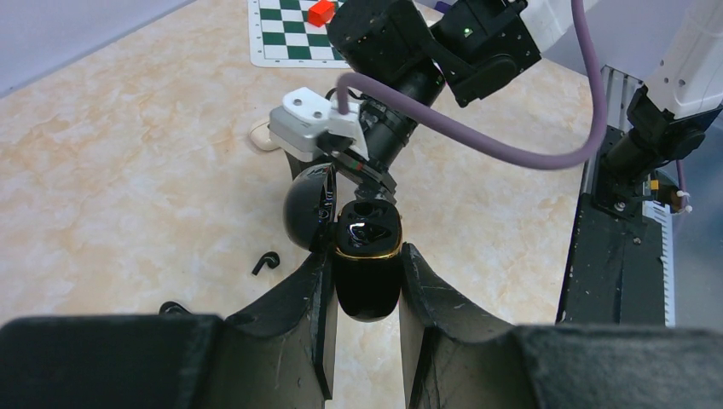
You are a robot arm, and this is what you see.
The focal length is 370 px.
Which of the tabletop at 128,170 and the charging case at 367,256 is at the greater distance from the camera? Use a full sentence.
Comparing how far the tabletop at 128,170 and the charging case at 367,256 are from the camera, the farther is the tabletop.
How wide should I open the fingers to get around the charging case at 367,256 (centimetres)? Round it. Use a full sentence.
Side to side, the width of the charging case at 367,256 is about 2 centimetres.
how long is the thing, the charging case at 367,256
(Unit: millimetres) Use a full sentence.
Tip to tip, the charging case at 367,256 measures about 41 millimetres.
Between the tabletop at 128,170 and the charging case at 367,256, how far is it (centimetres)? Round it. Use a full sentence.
The real-world distance between the charging case at 367,256 and the tabletop at 128,170 is approximately 42 centimetres.
